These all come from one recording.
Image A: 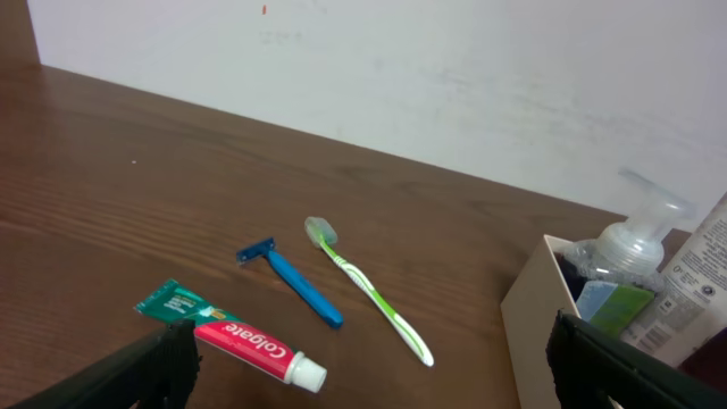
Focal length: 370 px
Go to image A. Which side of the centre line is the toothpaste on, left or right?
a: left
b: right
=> a: left
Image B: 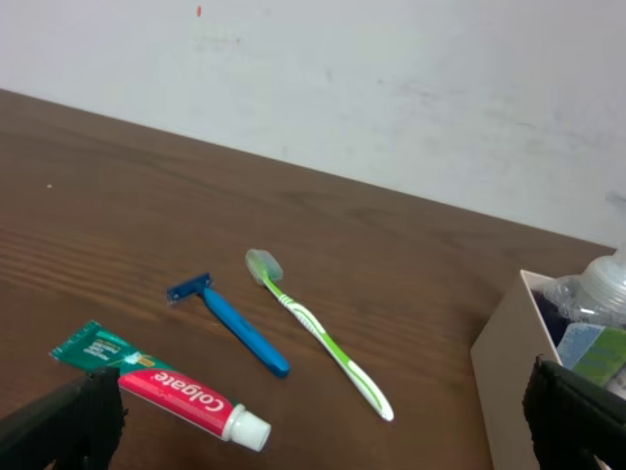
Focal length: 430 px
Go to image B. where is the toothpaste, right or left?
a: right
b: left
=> b: left
